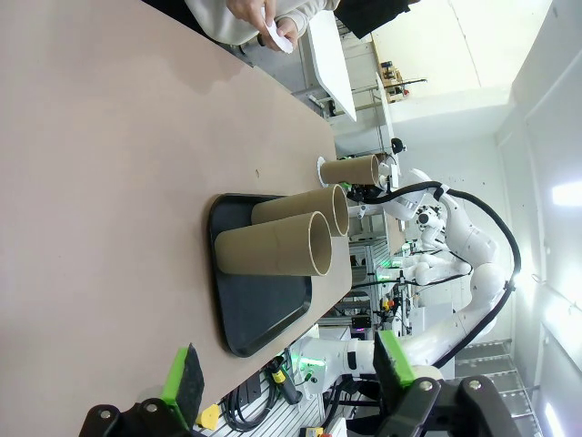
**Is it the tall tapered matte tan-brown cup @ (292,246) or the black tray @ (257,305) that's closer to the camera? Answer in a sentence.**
Comparing the tall tapered matte tan-brown cup @ (292,246) and the black tray @ (257,305), the smaller distance from the camera belongs to the tall tapered matte tan-brown cup.

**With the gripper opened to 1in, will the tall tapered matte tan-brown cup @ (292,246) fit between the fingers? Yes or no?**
no

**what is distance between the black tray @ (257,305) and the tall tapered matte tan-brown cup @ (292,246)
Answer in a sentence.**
The distance from the black tray @ (257,305) to the tall tapered matte tan-brown cup @ (292,246) is 21cm.

